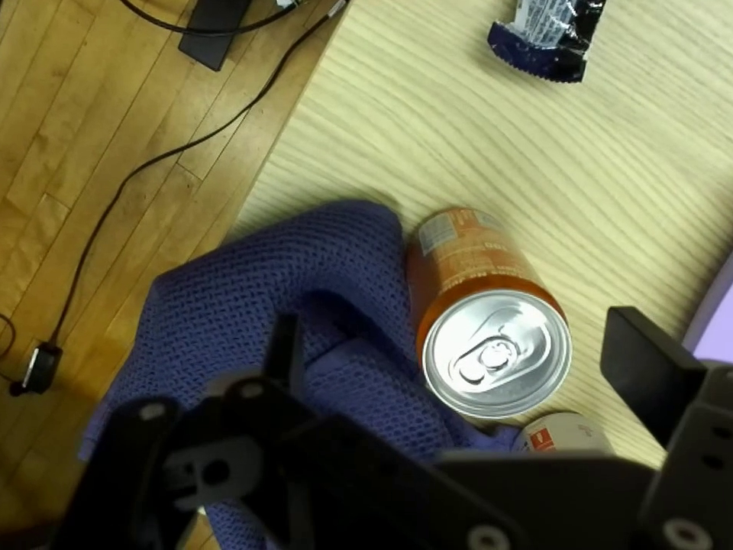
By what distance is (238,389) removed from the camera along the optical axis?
0.377ft

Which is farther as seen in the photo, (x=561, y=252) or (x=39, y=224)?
(x=39, y=224)

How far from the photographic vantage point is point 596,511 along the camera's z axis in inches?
3.42

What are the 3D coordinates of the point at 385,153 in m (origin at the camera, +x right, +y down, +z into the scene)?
(0.010, -0.061, 0.280)

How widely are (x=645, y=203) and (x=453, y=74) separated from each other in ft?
0.385

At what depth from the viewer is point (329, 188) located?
28.7cm

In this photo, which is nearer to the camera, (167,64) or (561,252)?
(561,252)

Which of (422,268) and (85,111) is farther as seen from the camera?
(85,111)

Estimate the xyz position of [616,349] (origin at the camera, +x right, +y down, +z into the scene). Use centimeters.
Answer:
(6.9, 2.0, 15.6)

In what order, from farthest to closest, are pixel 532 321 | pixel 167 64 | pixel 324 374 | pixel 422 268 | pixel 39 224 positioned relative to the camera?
pixel 39 224, pixel 167 64, pixel 324 374, pixel 422 268, pixel 532 321

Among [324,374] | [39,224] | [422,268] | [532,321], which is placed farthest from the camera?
[39,224]

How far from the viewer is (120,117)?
0.964 metres

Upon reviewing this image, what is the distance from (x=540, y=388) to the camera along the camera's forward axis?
20.9 cm

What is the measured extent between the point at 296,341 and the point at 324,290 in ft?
0.446

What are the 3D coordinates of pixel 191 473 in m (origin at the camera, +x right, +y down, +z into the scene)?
(-0.035, 0.040, 0.111)

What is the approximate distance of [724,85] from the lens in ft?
0.871

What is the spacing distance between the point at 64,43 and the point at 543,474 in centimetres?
106.7

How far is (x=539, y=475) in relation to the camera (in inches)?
3.72

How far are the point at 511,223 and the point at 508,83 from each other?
6.9 cm

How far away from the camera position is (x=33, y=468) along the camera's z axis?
4.080 ft

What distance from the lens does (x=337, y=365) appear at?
0.904ft

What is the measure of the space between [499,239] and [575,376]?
4.83 inches

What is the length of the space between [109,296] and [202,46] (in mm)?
514
